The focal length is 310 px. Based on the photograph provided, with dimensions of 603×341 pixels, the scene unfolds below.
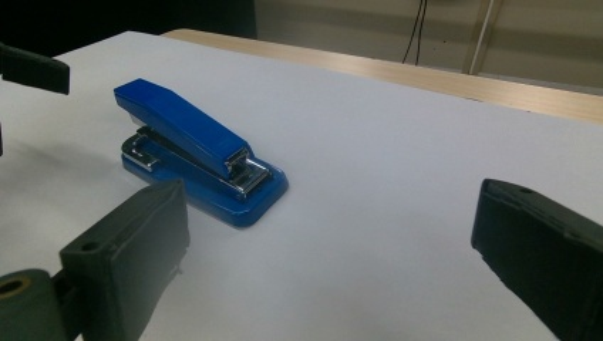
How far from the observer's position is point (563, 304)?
0.067 metres

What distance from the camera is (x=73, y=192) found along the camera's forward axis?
0.221 m

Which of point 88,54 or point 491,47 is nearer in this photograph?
point 88,54

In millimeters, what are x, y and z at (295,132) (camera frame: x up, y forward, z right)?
(31, 260, -5)

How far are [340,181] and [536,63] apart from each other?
4.411ft

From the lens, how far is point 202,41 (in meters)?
0.521

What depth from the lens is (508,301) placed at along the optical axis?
14.1cm

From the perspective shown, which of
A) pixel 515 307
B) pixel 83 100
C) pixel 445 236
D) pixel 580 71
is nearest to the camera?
pixel 515 307

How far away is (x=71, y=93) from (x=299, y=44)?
136.1 cm

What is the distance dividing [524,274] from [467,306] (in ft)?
0.255

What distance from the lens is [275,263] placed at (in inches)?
6.54

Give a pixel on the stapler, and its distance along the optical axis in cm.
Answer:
(198,149), 18.8 cm

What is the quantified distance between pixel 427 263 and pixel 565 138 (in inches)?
6.54

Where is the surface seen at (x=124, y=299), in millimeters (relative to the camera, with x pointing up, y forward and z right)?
(-25, 60, -35)

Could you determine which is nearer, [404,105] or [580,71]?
[404,105]

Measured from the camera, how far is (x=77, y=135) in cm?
28.1

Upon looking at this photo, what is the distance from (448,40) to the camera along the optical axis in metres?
1.251

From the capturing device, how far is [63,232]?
193mm
